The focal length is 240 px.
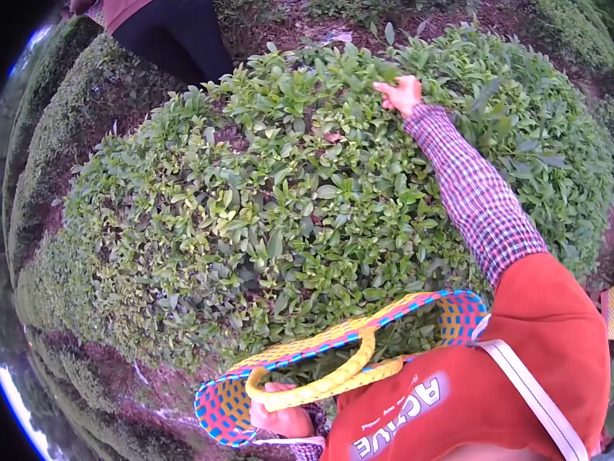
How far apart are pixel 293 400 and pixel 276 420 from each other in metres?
0.10

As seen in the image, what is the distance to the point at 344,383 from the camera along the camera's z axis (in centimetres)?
17.1

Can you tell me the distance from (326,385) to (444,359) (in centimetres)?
14.0

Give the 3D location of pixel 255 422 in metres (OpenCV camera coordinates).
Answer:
(-0.070, 0.223, 0.207)

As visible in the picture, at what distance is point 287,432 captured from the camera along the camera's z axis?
0.21 metres

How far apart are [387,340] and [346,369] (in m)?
0.23

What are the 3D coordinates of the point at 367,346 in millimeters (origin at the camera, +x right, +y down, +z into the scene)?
(57, 113, 205)

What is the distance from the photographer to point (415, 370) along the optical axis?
0.22 m

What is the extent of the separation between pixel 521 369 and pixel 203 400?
1.446 ft

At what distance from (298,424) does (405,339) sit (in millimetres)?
243

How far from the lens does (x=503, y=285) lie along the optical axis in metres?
0.16

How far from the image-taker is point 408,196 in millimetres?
367

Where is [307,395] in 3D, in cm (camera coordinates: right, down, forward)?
(-0.3, 13.4, 15.9)

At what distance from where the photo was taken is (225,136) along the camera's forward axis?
132.7cm

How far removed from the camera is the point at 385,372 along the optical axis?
19.1cm

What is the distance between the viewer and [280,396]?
0.16 m

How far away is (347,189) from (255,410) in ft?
1.15

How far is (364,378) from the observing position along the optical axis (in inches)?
7.03
